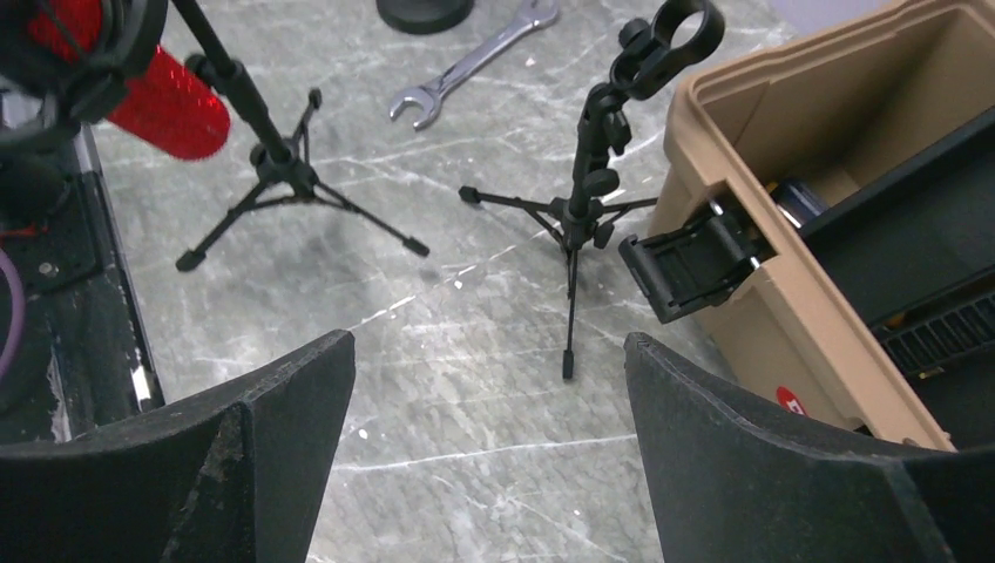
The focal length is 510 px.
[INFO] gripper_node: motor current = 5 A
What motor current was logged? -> 5 A
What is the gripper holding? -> Nothing
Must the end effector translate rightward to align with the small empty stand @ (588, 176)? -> Yes
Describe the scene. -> Two black tripod stands and a silver wrench sit on a gray marble-patterned surface, and the left stand is next to a red cylindrical object. An open tan case with a black latch is on the right. Two dark gripper fingers reach in from the bottom.
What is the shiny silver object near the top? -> It is a wrench.
